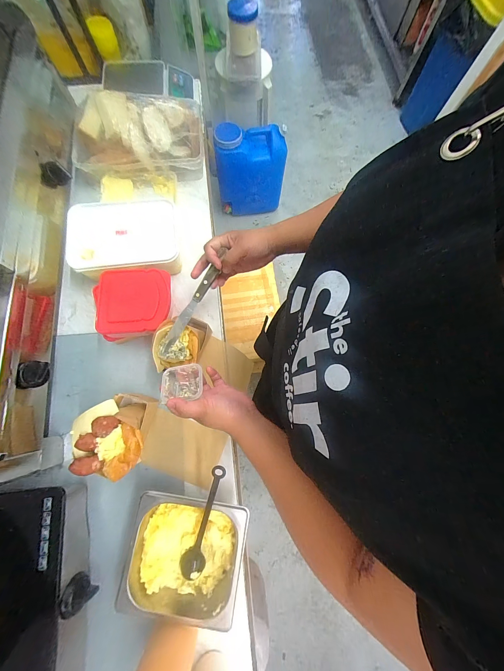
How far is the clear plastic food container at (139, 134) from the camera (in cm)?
58.3
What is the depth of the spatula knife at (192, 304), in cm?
41.1
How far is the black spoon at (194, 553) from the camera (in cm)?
40.1
